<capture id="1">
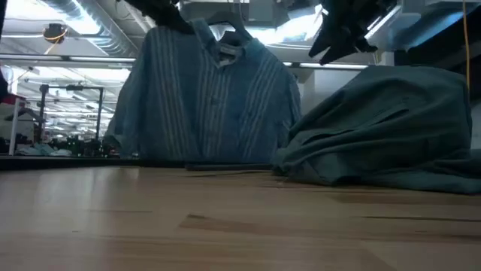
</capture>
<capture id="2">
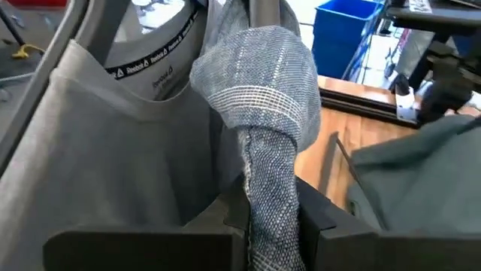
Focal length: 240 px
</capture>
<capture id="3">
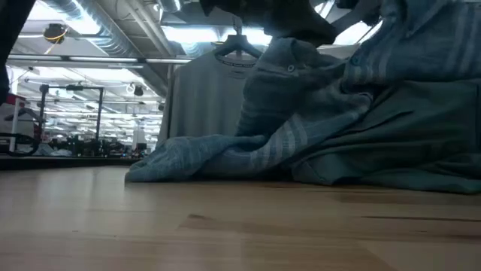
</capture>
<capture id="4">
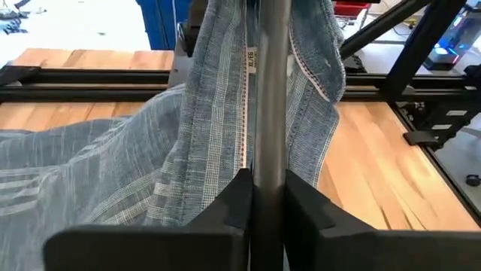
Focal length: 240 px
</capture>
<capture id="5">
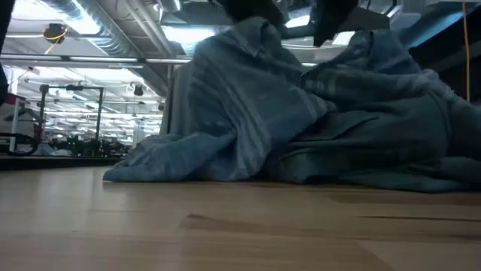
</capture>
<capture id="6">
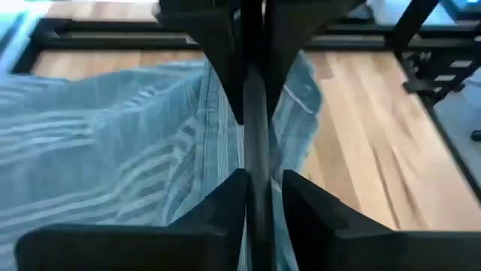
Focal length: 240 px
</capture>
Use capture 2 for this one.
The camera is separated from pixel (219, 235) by 0.035 m.
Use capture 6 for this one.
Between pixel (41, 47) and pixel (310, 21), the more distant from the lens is pixel (41, 47).
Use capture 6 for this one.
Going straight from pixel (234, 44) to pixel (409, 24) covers 0.524 m.
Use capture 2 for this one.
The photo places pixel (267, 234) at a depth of 0.071 m.
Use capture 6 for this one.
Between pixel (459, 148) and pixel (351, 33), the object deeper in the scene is pixel (351, 33).
